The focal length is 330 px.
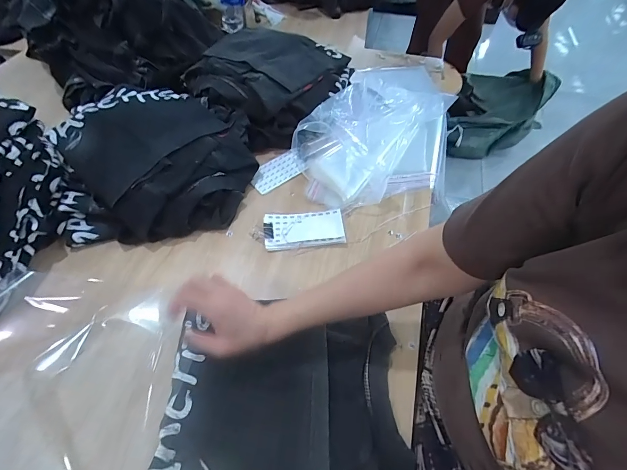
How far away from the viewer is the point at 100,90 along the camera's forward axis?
71.0 cm

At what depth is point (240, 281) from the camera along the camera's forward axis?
1.792 feet

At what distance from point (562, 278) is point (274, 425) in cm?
35.1

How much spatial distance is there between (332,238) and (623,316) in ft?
1.33

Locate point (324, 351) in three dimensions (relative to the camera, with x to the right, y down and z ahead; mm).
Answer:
(14, 163, 460)

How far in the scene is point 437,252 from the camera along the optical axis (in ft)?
1.19

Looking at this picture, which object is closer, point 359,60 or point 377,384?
point 377,384

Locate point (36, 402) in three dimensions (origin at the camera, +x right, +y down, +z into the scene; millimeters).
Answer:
(-353, 213, 406)

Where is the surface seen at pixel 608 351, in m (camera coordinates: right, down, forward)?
(0.169, 0.067, 0.194)

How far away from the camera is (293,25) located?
1.18 meters

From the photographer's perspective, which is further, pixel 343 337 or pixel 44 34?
pixel 44 34

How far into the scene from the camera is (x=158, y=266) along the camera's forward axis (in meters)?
0.54

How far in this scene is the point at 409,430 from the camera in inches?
16.87

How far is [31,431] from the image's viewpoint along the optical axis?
0.39m

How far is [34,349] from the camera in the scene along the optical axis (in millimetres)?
450

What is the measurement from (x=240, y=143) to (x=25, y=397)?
506 millimetres

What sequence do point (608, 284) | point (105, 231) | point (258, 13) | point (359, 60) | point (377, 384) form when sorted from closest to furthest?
point (608, 284) → point (377, 384) → point (105, 231) → point (359, 60) → point (258, 13)

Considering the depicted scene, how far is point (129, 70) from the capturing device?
0.71 meters

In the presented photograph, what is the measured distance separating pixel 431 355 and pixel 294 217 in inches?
12.35

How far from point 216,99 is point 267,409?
0.59 metres

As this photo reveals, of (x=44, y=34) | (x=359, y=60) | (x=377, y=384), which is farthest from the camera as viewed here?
(x=359, y=60)

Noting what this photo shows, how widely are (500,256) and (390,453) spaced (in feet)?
0.91

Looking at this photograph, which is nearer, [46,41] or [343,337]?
[343,337]
